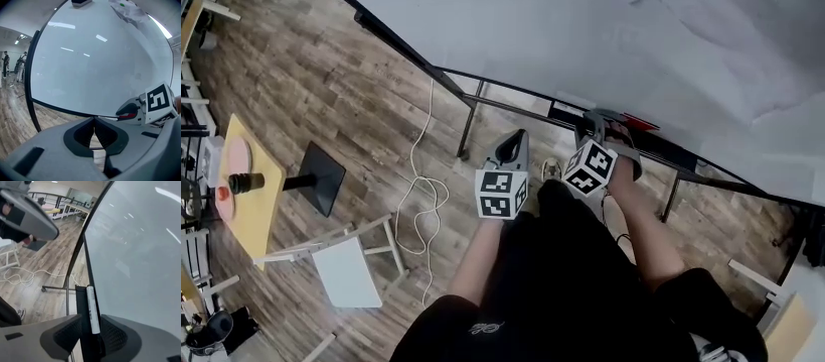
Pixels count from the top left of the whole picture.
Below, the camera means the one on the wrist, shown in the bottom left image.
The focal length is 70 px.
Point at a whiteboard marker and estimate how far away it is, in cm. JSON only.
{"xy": [90, 309], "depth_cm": 14.0}
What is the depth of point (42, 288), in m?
0.82
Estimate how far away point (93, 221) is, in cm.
24.8
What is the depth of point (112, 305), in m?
0.11
